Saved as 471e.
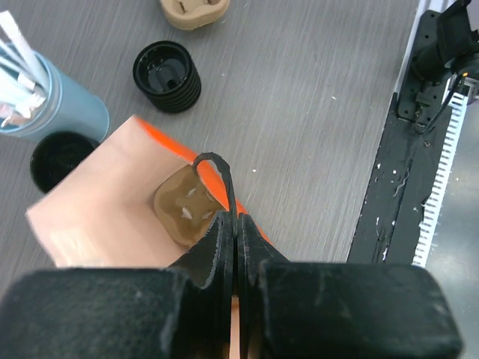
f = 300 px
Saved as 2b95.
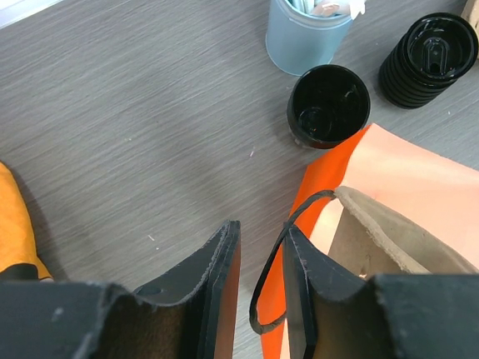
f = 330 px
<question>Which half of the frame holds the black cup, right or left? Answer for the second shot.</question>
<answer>right</answer>
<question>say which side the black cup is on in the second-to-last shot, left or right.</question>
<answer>left</answer>
